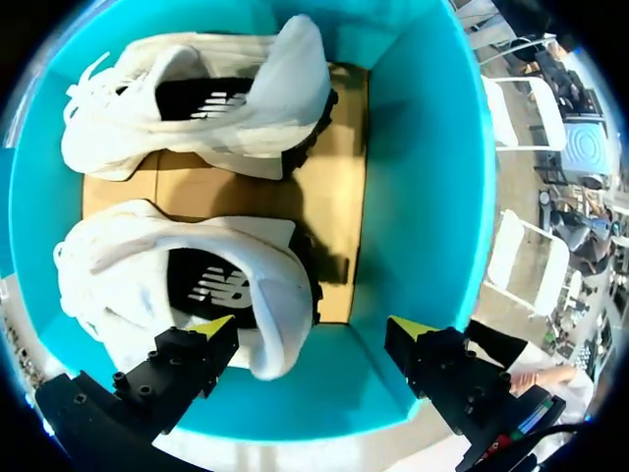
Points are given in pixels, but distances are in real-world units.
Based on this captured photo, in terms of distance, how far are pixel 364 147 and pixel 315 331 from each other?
0.617ft

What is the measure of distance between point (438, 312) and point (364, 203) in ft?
0.417

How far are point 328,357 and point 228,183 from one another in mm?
175

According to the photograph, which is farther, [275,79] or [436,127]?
[436,127]

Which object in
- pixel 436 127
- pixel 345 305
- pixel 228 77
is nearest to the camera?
pixel 436 127

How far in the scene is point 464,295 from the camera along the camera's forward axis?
2.95 inches

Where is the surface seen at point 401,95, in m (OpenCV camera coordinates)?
(0.067, -0.109, 0.118)

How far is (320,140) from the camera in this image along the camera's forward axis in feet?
0.574

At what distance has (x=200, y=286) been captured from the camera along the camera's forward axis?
0.139 metres

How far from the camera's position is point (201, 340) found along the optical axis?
6.9cm

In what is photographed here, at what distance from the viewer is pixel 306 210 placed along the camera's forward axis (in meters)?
0.185

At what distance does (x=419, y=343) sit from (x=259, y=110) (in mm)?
119

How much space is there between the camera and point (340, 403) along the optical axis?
108 mm

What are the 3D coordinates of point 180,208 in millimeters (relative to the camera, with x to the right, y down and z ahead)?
(-125, -30, 166)

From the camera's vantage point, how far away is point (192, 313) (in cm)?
13.1

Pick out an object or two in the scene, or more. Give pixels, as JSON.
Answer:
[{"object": "black side logo", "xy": [188, 280]}]

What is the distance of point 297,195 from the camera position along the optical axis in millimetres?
182

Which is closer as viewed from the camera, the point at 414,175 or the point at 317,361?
the point at 414,175
